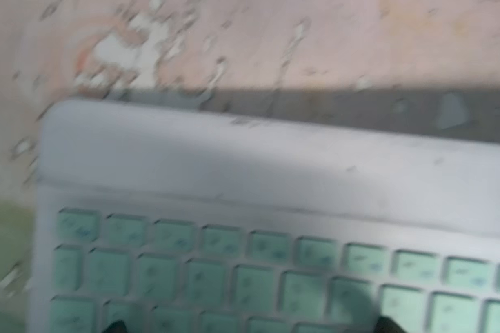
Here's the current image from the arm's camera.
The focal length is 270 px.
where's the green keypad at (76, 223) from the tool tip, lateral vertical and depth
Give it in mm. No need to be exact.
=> 58 mm to the left, 30 mm up and 8 mm forward, gripper frame.
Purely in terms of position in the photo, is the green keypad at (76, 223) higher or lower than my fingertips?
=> The green keypad at (76, 223) is higher in the photo.
